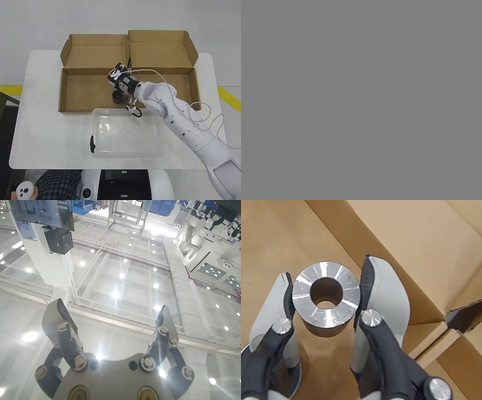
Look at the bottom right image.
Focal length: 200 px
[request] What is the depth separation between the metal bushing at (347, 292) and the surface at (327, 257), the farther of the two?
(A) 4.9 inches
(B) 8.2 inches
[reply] (A)
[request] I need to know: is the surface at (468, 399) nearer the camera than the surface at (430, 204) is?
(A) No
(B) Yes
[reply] (B)
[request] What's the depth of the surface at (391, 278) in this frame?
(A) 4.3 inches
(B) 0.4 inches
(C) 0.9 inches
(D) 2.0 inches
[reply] (A)
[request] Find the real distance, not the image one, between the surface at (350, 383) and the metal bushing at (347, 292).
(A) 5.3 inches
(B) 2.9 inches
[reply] (A)
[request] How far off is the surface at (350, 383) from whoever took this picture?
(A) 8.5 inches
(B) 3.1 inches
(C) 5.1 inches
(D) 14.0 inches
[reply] (A)
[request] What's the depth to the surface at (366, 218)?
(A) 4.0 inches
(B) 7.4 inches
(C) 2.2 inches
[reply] (B)
